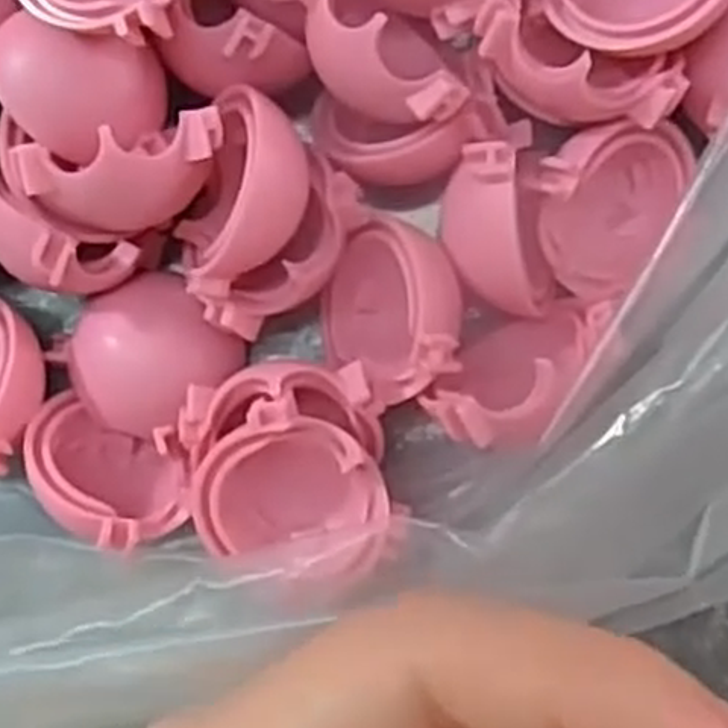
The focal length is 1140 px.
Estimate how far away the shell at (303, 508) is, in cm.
17.3
